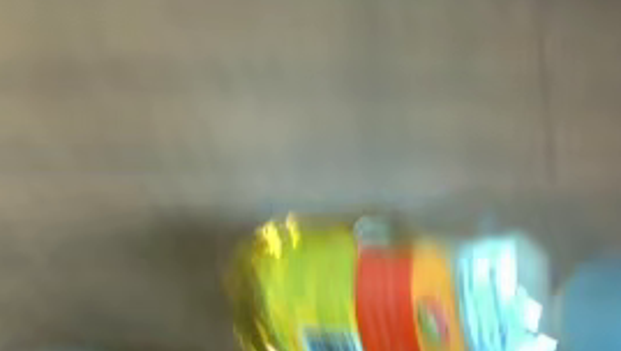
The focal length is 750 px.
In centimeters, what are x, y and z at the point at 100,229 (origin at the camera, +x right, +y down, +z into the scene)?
(-7.8, 2.1, 27.2)

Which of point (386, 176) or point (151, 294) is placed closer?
point (151, 294)

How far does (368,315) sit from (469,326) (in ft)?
0.112

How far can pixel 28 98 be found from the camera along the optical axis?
26.4 centimetres

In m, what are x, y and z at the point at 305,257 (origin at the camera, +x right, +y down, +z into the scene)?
(-0.003, 0.028, 0.268)

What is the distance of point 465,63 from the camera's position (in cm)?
38.8

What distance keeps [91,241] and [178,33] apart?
0.307 feet

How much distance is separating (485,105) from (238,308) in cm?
17.0

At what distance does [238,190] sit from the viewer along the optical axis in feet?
1.010

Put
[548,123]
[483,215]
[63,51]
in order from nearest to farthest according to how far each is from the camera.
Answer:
[63,51] < [483,215] < [548,123]

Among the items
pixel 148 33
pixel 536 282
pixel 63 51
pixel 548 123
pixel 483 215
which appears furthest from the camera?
pixel 548 123

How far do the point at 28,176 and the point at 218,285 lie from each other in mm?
86

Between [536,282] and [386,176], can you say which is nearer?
[536,282]

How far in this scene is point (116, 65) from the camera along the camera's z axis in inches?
11.26

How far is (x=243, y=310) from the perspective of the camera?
292mm

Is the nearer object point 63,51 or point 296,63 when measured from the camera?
point 63,51

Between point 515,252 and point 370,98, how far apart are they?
146 millimetres

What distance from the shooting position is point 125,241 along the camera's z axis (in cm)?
27.7

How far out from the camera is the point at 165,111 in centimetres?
29.5

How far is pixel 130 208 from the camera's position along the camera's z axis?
0.280 meters

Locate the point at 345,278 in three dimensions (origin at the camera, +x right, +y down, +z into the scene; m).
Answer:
(0.010, 0.033, 0.247)

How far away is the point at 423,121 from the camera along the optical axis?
0.367m

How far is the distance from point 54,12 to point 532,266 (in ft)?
0.612
